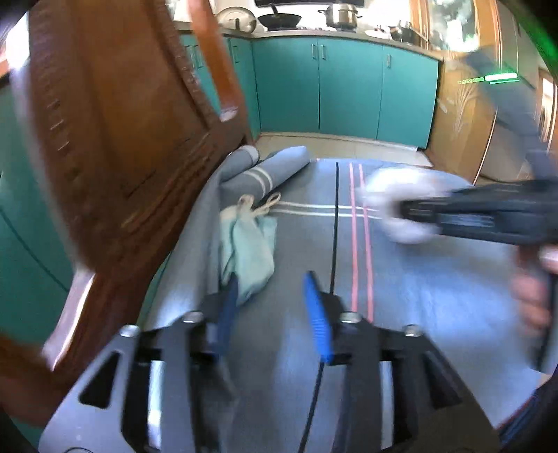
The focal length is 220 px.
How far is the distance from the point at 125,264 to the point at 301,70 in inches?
57.29

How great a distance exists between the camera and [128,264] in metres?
0.114

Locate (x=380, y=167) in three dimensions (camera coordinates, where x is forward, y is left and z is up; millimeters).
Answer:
(284, -166, 87)

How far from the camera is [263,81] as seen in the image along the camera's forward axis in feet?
3.963

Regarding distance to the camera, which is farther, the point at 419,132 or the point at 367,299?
the point at 419,132

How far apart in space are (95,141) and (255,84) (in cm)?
143.1

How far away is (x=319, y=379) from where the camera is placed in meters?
0.117

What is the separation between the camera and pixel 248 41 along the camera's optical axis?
0.964m

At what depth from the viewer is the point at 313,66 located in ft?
3.514

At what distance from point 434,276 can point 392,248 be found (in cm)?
5.6

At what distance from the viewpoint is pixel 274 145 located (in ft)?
4.519

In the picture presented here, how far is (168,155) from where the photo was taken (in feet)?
0.522

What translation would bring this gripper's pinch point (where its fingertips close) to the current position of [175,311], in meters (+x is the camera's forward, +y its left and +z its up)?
(-0.025, 0.054, -0.015)

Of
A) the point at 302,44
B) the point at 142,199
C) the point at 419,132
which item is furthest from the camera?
the point at 419,132

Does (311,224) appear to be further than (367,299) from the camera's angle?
Yes

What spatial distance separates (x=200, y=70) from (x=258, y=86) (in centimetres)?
73.0

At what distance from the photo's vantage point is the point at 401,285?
161 mm

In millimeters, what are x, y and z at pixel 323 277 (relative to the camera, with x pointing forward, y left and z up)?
(180, -47, -47)

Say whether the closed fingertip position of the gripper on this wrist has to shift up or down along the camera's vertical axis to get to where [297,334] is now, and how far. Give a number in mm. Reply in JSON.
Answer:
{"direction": "down", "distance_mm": 48}

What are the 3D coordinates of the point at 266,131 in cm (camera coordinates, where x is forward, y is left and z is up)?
(148.9, 2.9, 69.5)

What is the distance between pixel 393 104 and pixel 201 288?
1559 millimetres

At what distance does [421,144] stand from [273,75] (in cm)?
118.1

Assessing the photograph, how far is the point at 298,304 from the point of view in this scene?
0.164 metres

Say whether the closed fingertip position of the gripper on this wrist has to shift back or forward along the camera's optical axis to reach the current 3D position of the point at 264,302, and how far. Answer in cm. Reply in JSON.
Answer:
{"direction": "forward", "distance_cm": 3.7}

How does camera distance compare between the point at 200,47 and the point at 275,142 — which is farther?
the point at 275,142

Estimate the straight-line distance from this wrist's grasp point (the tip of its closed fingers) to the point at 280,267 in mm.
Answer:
63

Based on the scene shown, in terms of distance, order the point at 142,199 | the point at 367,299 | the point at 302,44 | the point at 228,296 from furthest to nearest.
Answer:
the point at 302,44 → the point at 367,299 → the point at 142,199 → the point at 228,296
